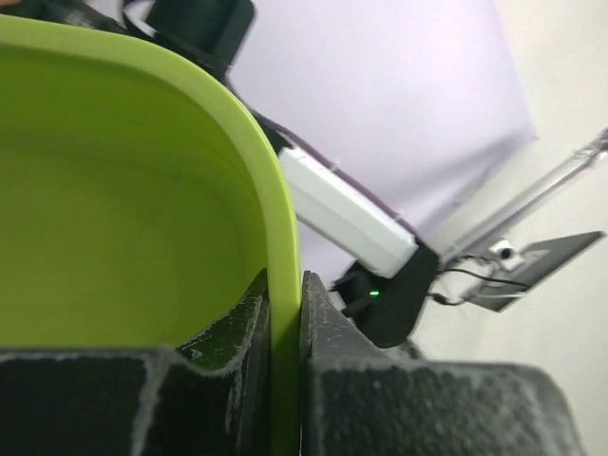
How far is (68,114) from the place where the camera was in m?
0.16

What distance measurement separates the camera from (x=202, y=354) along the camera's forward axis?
0.07m

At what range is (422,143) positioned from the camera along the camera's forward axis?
0.72 meters

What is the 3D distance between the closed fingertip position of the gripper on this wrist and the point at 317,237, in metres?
0.60

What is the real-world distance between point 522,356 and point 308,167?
88.8cm

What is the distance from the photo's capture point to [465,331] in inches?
36.33

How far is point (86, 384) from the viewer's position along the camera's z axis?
3.3 centimetres

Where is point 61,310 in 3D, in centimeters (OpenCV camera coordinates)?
(-10.3, 3.5, 17.4)

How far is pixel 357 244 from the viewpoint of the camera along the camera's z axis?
41.7cm

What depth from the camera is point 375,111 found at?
0.69 m

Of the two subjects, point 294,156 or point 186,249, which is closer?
point 186,249

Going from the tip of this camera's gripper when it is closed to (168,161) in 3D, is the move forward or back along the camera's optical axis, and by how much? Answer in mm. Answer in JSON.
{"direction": "forward", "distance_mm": 28}

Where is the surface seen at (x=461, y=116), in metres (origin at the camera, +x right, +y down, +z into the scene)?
(0.278, -0.197, 0.720)

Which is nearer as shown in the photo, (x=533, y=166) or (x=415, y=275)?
(x=415, y=275)

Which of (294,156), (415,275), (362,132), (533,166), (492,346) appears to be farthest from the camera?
(492,346)

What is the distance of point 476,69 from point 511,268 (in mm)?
344

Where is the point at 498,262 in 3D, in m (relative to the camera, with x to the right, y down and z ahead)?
(0.297, 0.053, 0.618)

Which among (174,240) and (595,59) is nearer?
(174,240)

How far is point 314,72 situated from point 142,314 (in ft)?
1.83

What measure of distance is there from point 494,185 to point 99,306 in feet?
2.51

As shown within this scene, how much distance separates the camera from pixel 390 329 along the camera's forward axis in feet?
1.46

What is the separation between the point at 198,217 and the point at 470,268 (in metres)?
0.58

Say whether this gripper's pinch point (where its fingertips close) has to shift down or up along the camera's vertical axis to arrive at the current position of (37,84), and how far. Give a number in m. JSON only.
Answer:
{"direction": "up", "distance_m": 0.068}

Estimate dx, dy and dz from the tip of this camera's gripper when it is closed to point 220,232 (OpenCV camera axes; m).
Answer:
(-0.032, -0.017, 0.031)

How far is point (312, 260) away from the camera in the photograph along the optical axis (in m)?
0.76

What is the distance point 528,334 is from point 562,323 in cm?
9.7

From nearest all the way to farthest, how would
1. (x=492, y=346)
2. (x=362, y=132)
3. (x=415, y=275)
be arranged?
(x=415, y=275)
(x=362, y=132)
(x=492, y=346)
